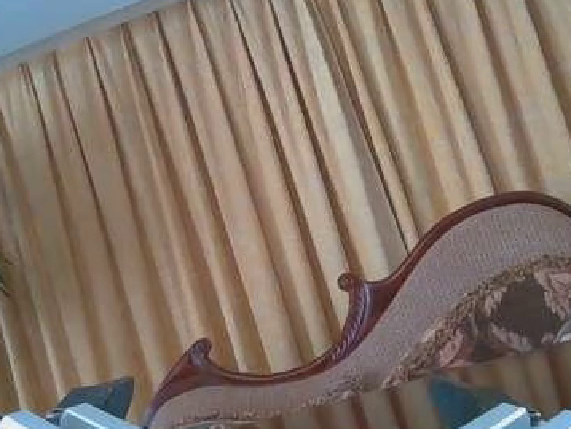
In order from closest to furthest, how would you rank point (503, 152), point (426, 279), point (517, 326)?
point (517, 326) → point (426, 279) → point (503, 152)

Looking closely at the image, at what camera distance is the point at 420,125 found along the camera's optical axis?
2700 mm

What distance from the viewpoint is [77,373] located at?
9.078 feet

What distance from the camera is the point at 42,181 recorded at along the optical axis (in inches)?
112.88

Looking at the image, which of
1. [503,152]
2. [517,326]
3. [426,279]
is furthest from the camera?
[503,152]

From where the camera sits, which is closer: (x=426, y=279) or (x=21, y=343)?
(x=426, y=279)

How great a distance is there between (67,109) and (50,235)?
1.942 ft

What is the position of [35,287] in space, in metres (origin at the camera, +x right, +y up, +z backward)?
(-1.162, -0.342, -2.835)

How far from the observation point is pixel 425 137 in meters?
2.69

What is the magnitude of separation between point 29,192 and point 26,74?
0.56 m

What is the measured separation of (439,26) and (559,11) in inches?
18.52

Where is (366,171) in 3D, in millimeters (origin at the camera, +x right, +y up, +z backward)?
(334, 177, -2644)

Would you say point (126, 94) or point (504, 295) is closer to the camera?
point (504, 295)

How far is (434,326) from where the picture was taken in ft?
6.11

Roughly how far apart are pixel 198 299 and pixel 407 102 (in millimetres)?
1236

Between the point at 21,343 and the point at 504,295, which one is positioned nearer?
the point at 504,295

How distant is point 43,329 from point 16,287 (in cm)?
23.6

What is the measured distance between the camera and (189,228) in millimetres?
2761

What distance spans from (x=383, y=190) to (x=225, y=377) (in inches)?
40.94

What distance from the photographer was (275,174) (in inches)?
107.02

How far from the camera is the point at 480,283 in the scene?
1.96 meters

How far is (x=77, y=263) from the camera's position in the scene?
2.82 metres

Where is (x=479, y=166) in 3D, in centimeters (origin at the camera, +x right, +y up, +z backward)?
(79.2, 19.3, -261.6)
